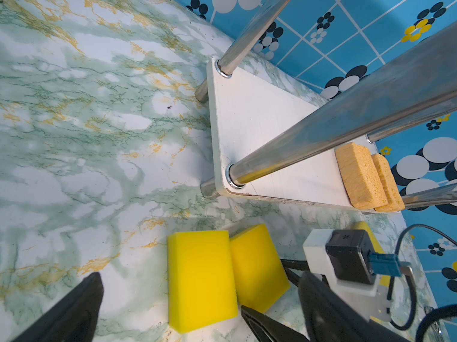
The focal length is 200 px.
The straight-line distance between the gripper tips and the small yellow sponge seen at (x=200, y=268) is 13.5 cm.
